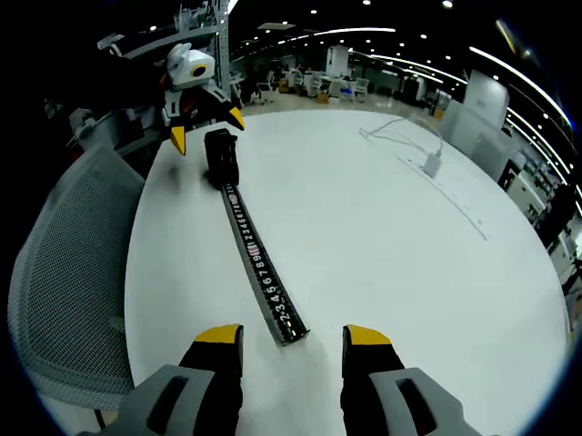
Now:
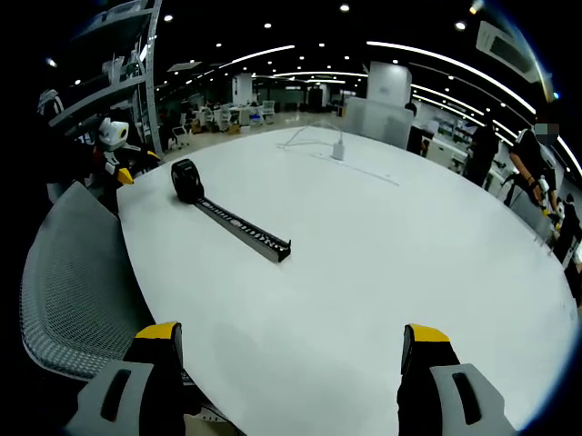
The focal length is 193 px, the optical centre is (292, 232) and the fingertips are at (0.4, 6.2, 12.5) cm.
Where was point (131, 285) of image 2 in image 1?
[121, 277]
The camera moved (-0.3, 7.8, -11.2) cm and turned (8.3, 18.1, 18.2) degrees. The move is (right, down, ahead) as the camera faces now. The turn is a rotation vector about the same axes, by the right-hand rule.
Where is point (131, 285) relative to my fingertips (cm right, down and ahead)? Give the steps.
Match in image 1: (121, 277)
Lens distortion: too large to triangulate
Estimated depth ~ 20.4 cm
Right of the camera ~ -24.0 cm
Down from the camera ~ 8.0 cm
From the fingertips = (right, down, depth) - fingertips = (-24.0, 8.0, 20.4) - (0.4, 6.2, 12.5) = (-24.4, 1.8, 7.9) cm
Between the fingers? no
